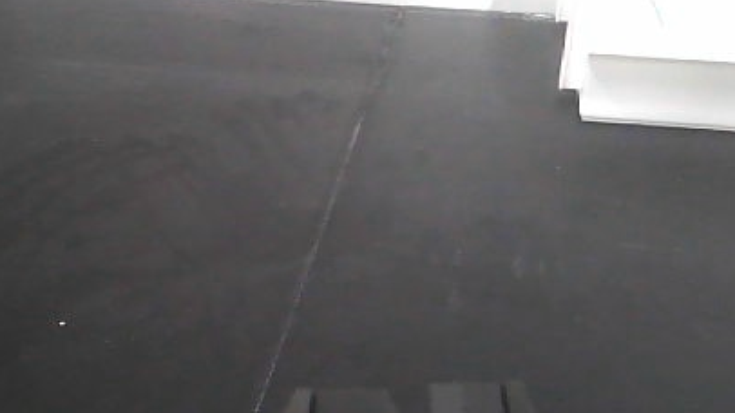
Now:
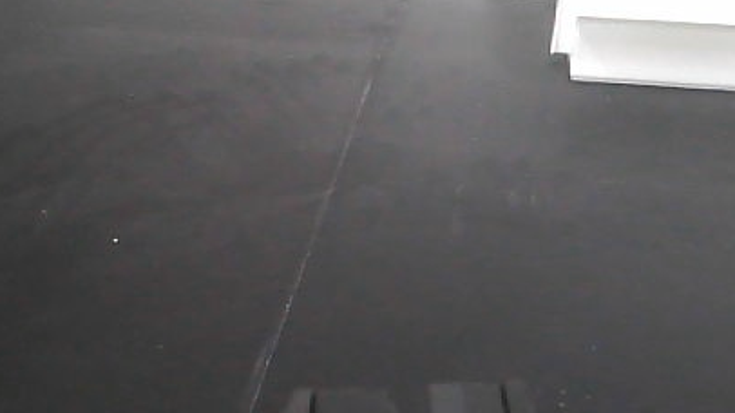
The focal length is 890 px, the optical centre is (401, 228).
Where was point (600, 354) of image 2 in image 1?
out of view
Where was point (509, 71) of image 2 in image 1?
[513, 109]
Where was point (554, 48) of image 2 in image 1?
[563, 83]
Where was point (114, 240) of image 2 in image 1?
[61, 323]
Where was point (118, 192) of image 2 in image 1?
[72, 261]
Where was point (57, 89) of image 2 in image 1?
[14, 133]
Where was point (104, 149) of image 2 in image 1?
[60, 206]
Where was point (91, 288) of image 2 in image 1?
[30, 386]
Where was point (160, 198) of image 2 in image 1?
[118, 267]
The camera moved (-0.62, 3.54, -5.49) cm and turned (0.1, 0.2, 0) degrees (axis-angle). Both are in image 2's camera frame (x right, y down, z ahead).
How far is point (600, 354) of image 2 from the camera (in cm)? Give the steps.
Match in image 1: out of view, so can't triangulate
Estimated depth ≈ 37.8 cm
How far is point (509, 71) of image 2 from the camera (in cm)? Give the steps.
Match in image 1: (513, 109)
Lens distortion: small
With the camera's turn undone = (513, 109) rotated by (-0.1, -0.2, 0) degrees = (510, 111)
Shift in y = 111 - 71 = 40 px
Pixels from centre = 111 - 228 = -117 px
Depth = (focal length * move down - pixels from centre * move ahead) / shift = (890 * 3.54 - (-117) * (-5.49)) / 40 = (3150.6 - 642.33) / 40 = 2508.27 / 40 = 62.7 cm
